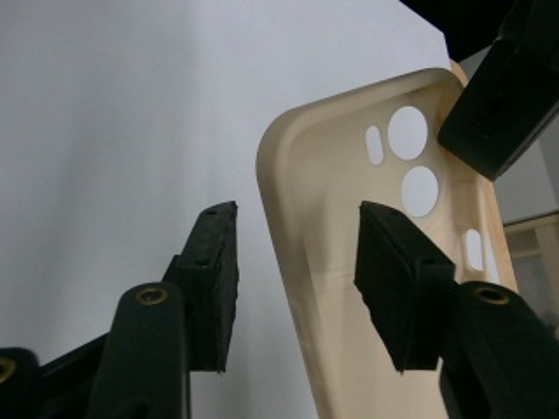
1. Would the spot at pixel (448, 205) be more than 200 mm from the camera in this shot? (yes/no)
No
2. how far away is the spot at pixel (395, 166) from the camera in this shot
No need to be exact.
The camera is 13 cm from the spot at pixel (395, 166).
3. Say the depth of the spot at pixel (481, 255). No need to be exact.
Roughly 14 cm.
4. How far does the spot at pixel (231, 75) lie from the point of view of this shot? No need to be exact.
I'd estimate 27 cm.
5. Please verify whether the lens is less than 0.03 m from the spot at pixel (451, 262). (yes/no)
No
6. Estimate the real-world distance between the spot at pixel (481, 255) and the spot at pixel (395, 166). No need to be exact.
Best guess: 5 cm.
